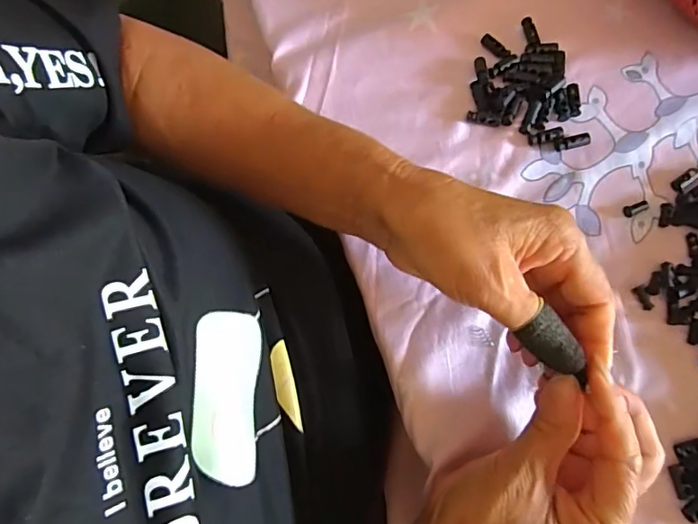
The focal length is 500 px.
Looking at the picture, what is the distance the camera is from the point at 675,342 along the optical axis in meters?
0.312

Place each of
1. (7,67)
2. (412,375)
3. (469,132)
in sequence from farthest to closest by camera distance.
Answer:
(469,132)
(412,375)
(7,67)

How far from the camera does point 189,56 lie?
29.9 centimetres

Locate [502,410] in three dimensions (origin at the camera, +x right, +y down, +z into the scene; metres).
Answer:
(0.092, 0.089, 0.298)

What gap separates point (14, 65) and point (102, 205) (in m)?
0.079

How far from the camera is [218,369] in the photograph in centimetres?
24.1

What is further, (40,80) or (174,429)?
(40,80)

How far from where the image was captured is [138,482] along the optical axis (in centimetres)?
19.6

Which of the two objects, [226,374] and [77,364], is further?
[226,374]

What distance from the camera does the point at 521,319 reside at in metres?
0.232

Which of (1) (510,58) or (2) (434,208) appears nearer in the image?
(2) (434,208)

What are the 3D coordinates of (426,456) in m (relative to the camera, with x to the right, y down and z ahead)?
(0.048, 0.117, 0.302)

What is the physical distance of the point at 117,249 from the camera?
209 mm

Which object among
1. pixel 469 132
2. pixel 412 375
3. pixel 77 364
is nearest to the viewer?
pixel 77 364

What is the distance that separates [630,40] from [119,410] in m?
0.424

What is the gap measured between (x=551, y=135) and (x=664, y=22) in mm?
138

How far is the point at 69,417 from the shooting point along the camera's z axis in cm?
17.3

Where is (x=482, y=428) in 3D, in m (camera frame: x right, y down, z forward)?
(0.080, 0.099, 0.297)

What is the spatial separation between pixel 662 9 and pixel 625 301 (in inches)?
9.49

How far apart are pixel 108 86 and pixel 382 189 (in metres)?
0.164

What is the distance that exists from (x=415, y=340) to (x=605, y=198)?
168 millimetres

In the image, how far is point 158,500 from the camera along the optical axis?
0.642 ft

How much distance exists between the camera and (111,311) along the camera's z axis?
0.203 metres
